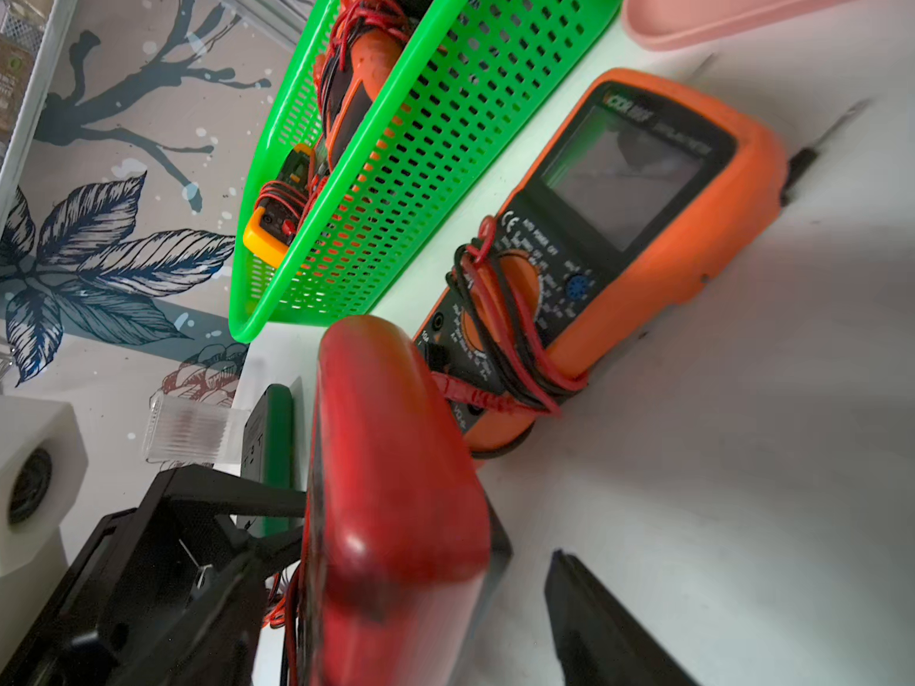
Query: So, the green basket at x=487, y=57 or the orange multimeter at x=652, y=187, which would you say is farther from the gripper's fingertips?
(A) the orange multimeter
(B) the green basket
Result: B
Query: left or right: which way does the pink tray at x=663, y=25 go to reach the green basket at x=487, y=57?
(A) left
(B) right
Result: A
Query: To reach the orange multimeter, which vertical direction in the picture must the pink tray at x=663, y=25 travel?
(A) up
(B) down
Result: B
